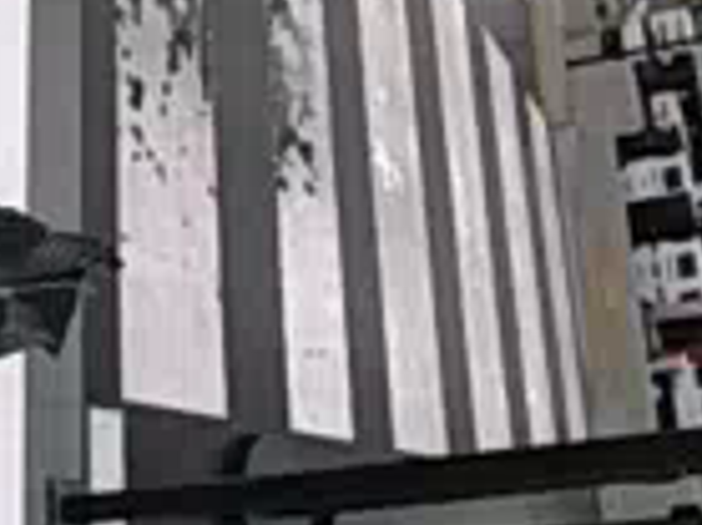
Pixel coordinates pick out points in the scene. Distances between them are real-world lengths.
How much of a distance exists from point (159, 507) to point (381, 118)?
2.227 meters

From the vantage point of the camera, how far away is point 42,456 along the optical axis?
1.746m

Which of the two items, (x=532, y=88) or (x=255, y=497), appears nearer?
(x=255, y=497)

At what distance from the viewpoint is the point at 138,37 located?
88.34 inches

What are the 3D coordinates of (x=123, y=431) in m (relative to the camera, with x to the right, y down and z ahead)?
(-0.412, 0.306, 1.969)

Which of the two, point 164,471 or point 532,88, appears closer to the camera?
point 164,471

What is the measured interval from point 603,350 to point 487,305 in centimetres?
279.4

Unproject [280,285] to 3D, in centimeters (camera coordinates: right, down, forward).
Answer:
(-17.9, 5.6, 271.5)

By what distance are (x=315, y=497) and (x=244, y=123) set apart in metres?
1.272

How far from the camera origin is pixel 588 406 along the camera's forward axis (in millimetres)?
6624

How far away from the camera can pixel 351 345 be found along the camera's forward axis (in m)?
3.127

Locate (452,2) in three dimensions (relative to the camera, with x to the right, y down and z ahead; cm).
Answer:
(44.8, -117.5, 495.8)

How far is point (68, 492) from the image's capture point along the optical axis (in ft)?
5.852

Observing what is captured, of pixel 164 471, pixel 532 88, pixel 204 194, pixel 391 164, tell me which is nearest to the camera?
pixel 164 471

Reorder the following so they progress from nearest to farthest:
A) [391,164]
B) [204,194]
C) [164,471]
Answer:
[164,471]
[204,194]
[391,164]

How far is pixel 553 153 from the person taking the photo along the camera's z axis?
692.0 centimetres

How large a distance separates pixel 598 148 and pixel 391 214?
4114 mm

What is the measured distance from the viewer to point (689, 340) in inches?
386.47

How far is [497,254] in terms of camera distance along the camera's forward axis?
502.9 cm

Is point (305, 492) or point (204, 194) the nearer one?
point (305, 492)

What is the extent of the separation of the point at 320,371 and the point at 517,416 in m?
2.189

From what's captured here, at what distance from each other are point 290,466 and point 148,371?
2.029ft

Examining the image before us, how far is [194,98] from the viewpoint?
243.2 cm
